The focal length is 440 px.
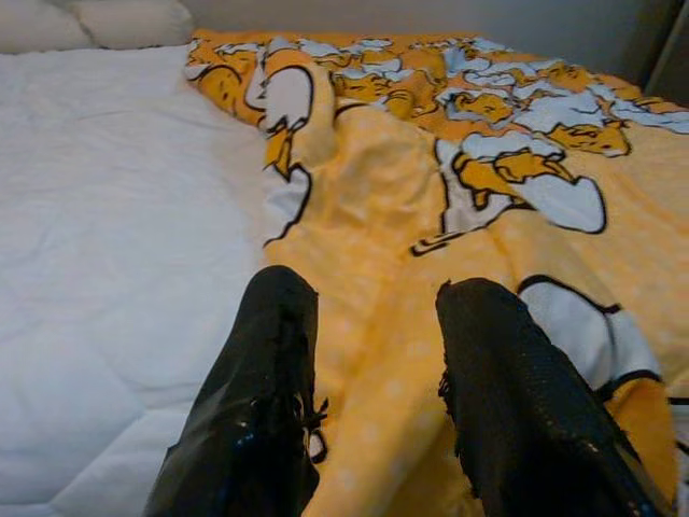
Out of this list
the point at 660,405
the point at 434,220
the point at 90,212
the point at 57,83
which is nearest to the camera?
the point at 660,405

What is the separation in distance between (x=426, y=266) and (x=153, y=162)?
0.419 m

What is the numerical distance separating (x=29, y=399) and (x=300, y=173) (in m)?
0.279

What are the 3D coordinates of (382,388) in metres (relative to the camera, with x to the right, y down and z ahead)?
(0.024, 0.079, 0.266)

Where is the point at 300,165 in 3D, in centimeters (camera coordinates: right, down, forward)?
(-4.1, -9.1, 43.1)

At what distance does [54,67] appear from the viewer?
95.4 centimetres

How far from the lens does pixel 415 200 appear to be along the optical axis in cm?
41.3

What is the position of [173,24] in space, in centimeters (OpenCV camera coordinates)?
(-44.3, -61.3, 114.5)

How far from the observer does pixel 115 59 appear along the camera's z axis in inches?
39.75

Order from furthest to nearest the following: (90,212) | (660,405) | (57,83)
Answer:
(57,83)
(90,212)
(660,405)

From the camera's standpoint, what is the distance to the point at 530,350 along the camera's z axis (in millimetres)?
70

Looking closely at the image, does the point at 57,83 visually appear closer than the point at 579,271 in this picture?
No

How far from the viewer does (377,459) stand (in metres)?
0.242

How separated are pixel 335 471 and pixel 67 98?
832mm

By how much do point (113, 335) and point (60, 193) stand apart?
0.857 ft

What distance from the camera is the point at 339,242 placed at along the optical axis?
1.363 ft

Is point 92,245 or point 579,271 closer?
point 579,271

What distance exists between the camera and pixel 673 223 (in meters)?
0.453

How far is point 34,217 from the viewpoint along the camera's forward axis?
46.6cm

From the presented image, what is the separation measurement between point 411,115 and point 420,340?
533 millimetres

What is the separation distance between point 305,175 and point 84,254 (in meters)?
0.221

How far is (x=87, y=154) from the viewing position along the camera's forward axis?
0.594m

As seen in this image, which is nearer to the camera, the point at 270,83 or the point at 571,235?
the point at 571,235
